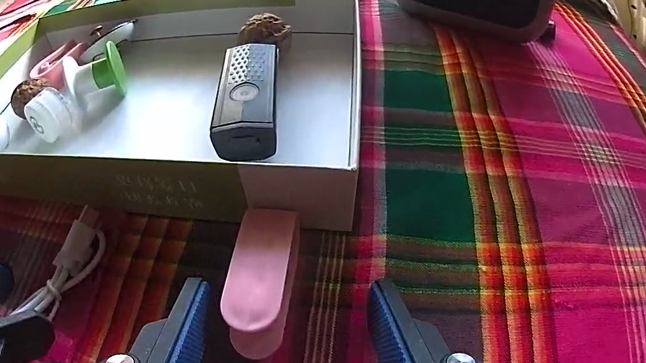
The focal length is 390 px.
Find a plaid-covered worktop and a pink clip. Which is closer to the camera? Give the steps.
Plaid-covered worktop: pixel (544, 208), depth ~ 14.3 cm
Pink clip: pixel (257, 284), depth ~ 11.0 cm
Comparison: 11.0 < 14.3
Closer: pink clip
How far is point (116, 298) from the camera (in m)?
0.135
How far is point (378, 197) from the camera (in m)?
0.154
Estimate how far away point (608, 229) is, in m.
0.131
